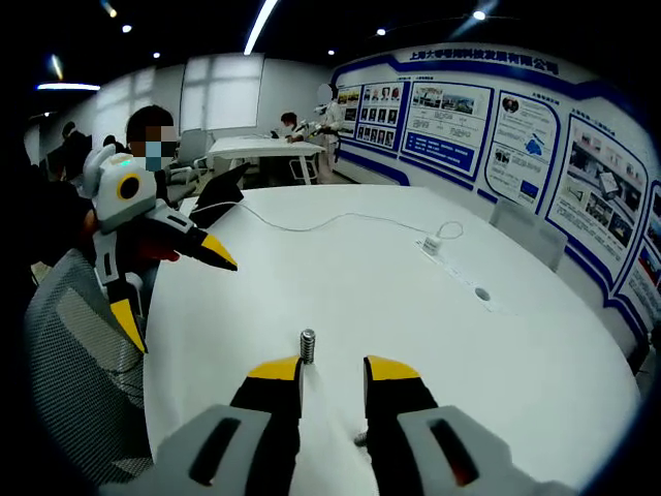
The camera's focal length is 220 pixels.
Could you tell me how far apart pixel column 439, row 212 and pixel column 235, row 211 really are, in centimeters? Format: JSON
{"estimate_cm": 72.7}
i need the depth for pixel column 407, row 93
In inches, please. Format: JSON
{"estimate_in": 86.3}
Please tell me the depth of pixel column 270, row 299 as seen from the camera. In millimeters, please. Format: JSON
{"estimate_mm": 308}
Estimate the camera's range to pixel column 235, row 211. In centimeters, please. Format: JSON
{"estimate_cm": 54.1}
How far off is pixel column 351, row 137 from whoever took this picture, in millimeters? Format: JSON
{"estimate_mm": 3543}
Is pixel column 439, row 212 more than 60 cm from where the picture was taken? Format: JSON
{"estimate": true}
